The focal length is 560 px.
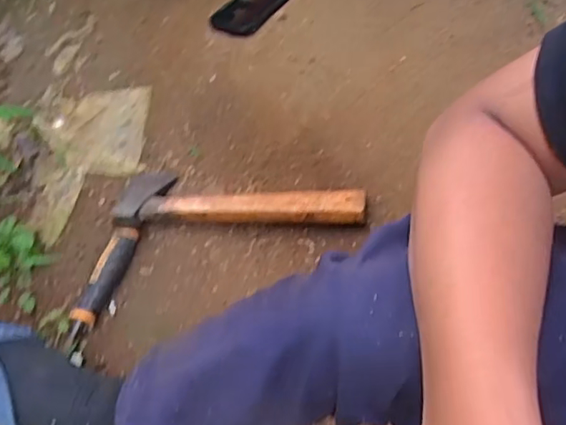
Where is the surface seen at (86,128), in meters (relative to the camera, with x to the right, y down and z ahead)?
(-0.298, -0.128, 0.880)

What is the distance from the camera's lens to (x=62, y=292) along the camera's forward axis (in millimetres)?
742

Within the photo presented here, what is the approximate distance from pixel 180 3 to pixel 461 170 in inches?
33.49

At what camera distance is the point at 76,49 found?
98.9 centimetres

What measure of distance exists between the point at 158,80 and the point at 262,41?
17.5 cm

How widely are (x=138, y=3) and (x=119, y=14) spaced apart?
5.0 centimetres

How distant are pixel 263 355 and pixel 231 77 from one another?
586mm

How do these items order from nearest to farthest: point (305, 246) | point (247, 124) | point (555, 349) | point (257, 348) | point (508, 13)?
point (555, 349)
point (257, 348)
point (305, 246)
point (247, 124)
point (508, 13)

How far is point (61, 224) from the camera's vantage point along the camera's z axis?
795 millimetres

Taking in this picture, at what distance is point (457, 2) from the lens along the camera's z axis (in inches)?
36.45

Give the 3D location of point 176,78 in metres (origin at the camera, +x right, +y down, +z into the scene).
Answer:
(-0.166, -0.210, 0.894)

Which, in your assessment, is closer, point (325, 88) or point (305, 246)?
point (305, 246)

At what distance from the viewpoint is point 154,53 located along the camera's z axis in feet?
3.038

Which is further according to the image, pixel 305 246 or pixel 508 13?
pixel 508 13

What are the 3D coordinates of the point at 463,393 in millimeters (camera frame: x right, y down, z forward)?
(70, 70, 214)

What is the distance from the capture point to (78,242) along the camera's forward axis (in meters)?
0.787

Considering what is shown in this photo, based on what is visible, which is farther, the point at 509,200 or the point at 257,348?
the point at 257,348

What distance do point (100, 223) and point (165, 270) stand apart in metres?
0.130

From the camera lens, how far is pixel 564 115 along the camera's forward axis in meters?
0.287

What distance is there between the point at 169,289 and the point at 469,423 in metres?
0.574

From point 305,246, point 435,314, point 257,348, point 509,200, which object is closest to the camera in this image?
point 435,314

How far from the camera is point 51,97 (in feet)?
3.015

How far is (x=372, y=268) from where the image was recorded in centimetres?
31.0
